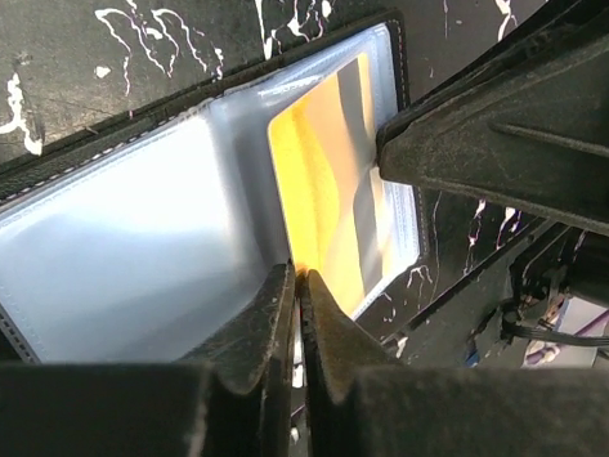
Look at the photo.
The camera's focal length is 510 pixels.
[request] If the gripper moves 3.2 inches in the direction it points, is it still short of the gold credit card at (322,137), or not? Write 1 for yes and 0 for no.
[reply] 0
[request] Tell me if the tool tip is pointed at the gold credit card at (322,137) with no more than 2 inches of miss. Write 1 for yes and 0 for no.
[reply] 1
